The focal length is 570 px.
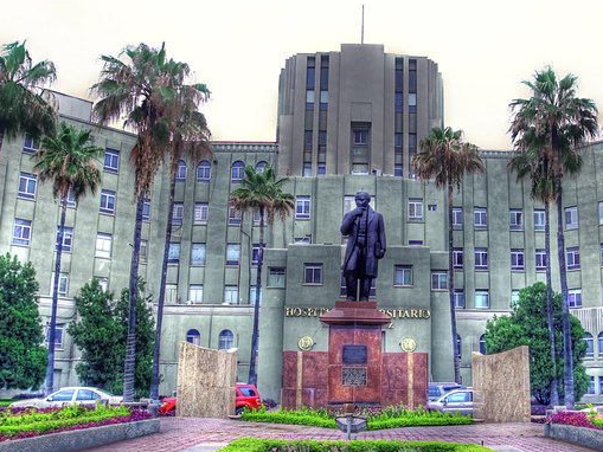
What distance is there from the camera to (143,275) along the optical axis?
50.8 meters

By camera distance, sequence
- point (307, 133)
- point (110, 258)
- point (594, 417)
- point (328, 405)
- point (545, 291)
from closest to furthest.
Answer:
1. point (594, 417)
2. point (328, 405)
3. point (545, 291)
4. point (110, 258)
5. point (307, 133)

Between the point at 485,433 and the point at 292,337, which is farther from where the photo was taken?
the point at 292,337

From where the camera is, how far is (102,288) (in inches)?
1717

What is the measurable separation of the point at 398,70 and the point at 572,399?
41.2m

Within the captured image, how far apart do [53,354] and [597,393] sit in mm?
39194

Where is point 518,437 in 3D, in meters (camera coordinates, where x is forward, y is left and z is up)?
(14.47, -5.99, -5.82)

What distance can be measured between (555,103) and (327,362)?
1963 centimetres

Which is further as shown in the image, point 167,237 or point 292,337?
point 292,337

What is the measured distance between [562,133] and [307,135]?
31.2 meters

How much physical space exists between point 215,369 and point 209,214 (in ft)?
98.0

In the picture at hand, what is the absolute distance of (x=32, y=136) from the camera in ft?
93.0

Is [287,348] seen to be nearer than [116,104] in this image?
No

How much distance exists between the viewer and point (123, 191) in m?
51.0

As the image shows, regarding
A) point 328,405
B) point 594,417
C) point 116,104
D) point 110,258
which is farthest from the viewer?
point 110,258

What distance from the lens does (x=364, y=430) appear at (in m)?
14.7

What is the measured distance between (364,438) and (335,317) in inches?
168

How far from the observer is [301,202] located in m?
48.8

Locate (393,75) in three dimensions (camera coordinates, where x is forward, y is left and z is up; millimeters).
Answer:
(58605, -9582, 15052)

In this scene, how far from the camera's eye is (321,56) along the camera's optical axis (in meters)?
59.9

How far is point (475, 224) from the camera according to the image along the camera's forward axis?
48.4m

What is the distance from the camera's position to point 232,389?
2383 centimetres

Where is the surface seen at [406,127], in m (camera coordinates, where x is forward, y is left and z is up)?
(56.98, -10.69, 9.70)
